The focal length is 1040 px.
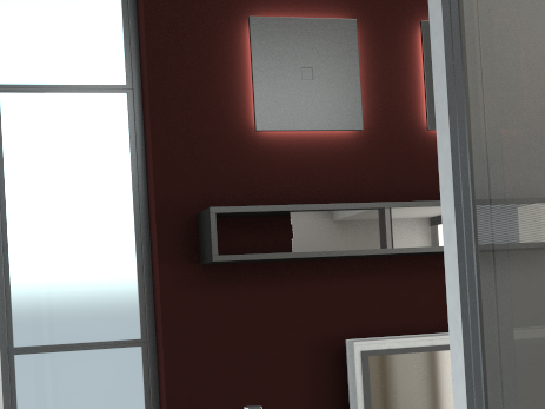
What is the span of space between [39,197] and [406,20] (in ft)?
8.20

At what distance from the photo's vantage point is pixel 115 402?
601 centimetres

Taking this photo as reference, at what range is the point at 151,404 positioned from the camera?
6.07 metres

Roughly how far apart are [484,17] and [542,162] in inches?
11.3

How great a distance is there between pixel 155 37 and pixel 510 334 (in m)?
4.77

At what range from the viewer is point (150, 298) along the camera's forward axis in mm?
6132

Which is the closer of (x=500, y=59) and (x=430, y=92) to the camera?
(x=500, y=59)

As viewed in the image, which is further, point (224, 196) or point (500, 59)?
point (224, 196)

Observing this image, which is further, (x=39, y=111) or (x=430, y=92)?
(x=430, y=92)

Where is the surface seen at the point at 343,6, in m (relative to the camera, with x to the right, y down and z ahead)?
(0.43, -1.20, 6.49)

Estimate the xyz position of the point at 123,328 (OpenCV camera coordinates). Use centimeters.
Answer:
(-88, 72, 608)

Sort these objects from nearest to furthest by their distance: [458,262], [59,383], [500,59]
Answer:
[500,59], [458,262], [59,383]

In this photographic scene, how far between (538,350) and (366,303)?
15.7ft

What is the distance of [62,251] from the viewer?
6.03 meters

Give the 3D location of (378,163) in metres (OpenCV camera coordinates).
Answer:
(0.65, -0.25, 6.44)

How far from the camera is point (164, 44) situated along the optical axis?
613 centimetres

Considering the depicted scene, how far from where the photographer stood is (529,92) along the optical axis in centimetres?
155

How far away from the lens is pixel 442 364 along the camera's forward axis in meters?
6.19

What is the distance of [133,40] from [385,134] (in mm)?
1620

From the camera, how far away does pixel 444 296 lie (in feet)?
21.2

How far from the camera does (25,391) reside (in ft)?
19.3

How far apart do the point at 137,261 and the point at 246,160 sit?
874 mm

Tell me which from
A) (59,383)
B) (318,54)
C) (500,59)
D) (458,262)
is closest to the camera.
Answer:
(500,59)
